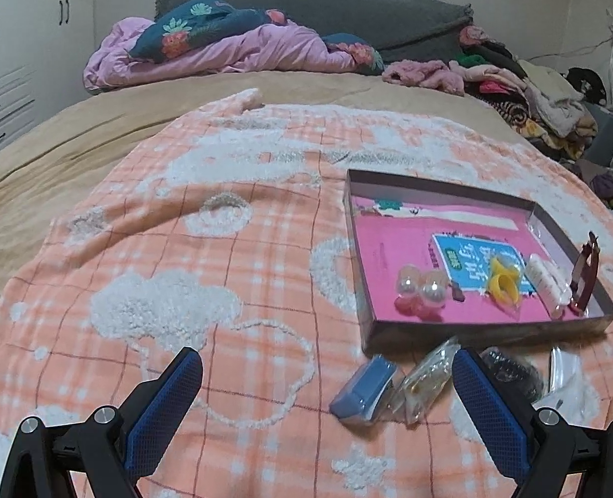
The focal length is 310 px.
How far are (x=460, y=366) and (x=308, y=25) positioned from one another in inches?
81.55

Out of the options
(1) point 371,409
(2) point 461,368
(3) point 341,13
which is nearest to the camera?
(2) point 461,368

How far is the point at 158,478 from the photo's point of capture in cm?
13.7

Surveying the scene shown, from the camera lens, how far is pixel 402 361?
0.698 feet

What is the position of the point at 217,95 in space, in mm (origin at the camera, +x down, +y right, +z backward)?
(-478, -281, -849)

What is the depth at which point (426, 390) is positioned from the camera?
175mm

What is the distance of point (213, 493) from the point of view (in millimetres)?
137

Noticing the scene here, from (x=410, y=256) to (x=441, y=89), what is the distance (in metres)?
1.369

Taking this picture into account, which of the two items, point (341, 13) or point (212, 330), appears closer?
point (212, 330)

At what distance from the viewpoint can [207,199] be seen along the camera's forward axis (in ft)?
1.102

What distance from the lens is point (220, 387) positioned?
18.9 cm

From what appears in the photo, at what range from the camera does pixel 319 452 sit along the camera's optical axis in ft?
0.530

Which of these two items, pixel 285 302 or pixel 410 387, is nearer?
pixel 410 387

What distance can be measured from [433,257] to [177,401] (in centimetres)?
28.0

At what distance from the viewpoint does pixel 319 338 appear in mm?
223

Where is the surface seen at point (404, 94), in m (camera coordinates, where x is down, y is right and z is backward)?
(-0.607, 0.370, -1.049)

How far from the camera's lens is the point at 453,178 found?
0.470 m

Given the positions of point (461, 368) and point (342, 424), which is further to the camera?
point (342, 424)

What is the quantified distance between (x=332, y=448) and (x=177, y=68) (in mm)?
1497

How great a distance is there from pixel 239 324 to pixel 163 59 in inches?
55.92

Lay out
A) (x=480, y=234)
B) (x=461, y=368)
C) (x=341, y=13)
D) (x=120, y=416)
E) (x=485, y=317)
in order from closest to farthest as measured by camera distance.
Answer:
(x=120, y=416) < (x=461, y=368) < (x=485, y=317) < (x=480, y=234) < (x=341, y=13)

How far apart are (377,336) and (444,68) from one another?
5.720ft

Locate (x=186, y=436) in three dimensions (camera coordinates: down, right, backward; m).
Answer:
(0.120, -0.080, -0.163)
